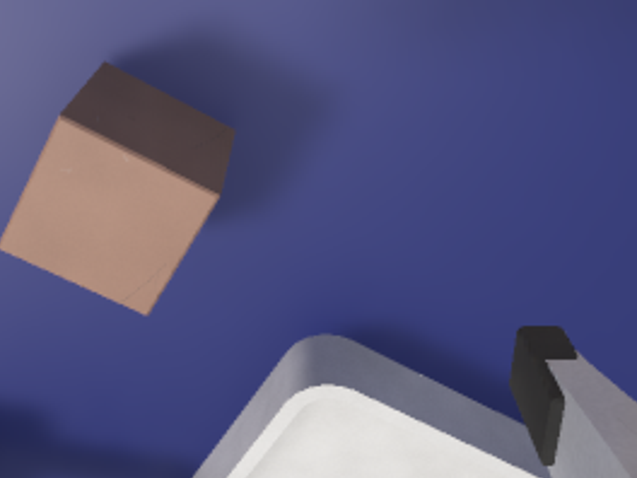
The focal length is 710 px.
1. Report the depth value at the spot at pixel (x=599, y=49).
Around 0.202 metres.
2. depth from camera for the cube located at (x=121, y=189)
Around 0.175 metres.
3. What's the camera depth reading for the spot at pixel (x=334, y=8)?
Around 0.195 metres.
4. checking depth order, the spot at pixel (x=322, y=324) or the spot at pixel (x=37, y=184) nearer the camera?
The spot at pixel (x=37, y=184).
5. What's the depth of the spot at pixel (x=278, y=201) in this frame?
Around 0.227 metres.
